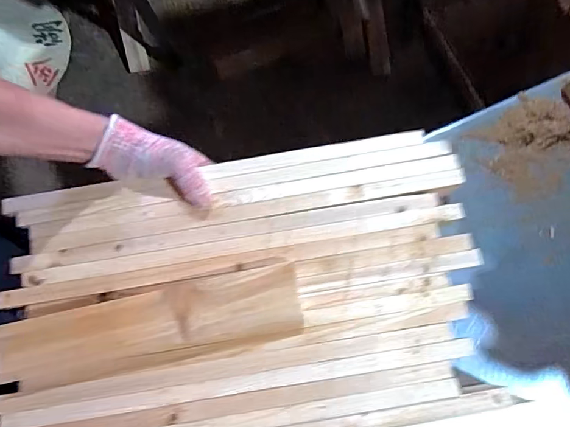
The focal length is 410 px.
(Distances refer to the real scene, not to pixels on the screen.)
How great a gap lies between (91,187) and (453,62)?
1128mm

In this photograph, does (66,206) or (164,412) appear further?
(66,206)

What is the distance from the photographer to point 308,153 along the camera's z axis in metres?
0.490

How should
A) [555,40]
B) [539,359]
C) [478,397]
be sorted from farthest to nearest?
[555,40], [539,359], [478,397]

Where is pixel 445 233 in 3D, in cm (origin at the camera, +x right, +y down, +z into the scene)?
(18.3, 2.3, 45.9)

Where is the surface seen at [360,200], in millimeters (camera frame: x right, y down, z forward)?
(88, -15, 472)

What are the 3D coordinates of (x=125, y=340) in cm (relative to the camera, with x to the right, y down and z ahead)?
(-16.4, 13.2, 44.6)

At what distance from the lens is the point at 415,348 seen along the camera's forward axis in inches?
17.02

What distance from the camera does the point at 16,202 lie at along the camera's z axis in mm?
512

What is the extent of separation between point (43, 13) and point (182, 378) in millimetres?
1294

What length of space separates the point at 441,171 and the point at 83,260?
0.420 metres

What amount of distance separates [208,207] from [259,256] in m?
0.082

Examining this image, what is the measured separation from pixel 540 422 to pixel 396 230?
27.5cm

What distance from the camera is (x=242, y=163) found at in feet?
1.622

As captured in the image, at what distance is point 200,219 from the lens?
0.483 m

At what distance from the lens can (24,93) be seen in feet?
1.378

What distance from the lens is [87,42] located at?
1335 millimetres

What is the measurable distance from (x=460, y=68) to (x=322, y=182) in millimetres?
996

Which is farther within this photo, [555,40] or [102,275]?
[555,40]

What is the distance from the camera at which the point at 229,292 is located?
1.460 ft

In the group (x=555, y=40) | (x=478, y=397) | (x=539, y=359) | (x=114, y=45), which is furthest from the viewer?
(x=114, y=45)

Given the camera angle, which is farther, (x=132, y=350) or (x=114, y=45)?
(x=114, y=45)

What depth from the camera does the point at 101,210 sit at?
498mm
